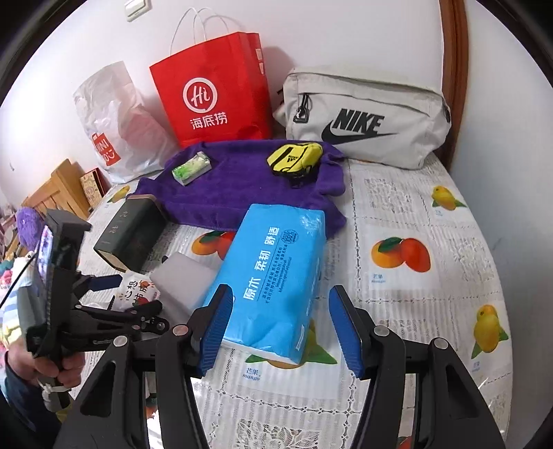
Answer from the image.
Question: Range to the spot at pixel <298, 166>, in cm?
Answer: About 31.5 centimetres.

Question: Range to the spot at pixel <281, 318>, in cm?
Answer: About 15.5 centimetres.

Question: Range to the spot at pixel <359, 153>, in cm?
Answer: About 36.3 centimetres.

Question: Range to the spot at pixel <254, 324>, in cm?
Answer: About 15.4 centimetres.

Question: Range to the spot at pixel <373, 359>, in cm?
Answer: About 6.4 centimetres.

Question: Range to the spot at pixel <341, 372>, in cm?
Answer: About 16.4 centimetres.

